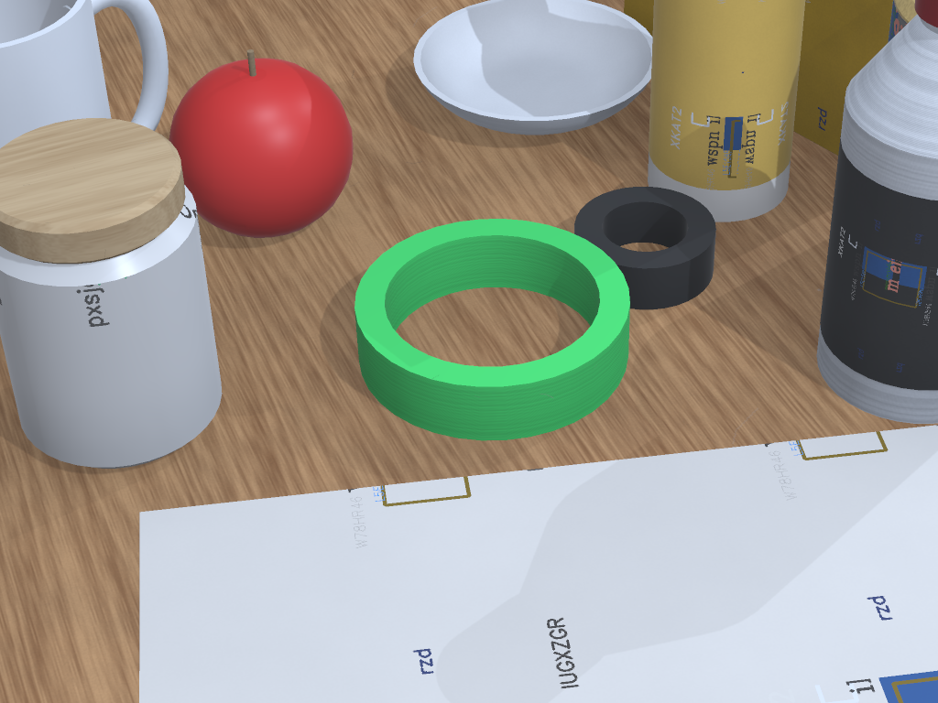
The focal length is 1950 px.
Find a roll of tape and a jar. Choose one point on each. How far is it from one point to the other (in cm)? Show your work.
Roll of tape: at (495, 389), depth ≈ 64.9 cm
Jar: at (103, 294), depth ≈ 60.5 cm
Offset across the image ≈ 12.6 cm
Depth offset = 64.9 - 60.5 = 4.4 cm
Straight-line distance = √(offset across the image² + depth offset²) = √(12.6² + 4.4²) = 13.3 cm
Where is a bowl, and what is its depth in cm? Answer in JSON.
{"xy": [535, 64], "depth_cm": 84.7}
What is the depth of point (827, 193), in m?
0.77
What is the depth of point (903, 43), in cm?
60.6
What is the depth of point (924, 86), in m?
0.60
